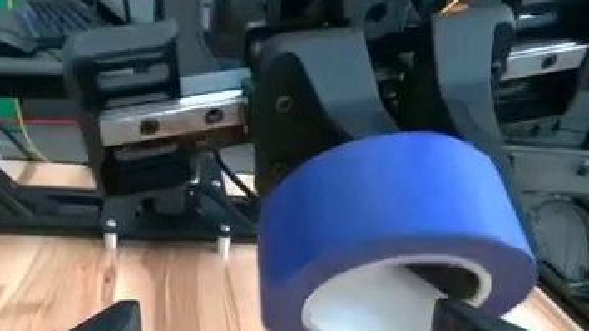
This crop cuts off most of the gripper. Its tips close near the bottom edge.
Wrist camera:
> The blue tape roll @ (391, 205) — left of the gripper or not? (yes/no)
no
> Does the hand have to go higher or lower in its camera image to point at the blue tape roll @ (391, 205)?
up
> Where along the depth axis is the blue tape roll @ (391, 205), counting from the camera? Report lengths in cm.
10 cm
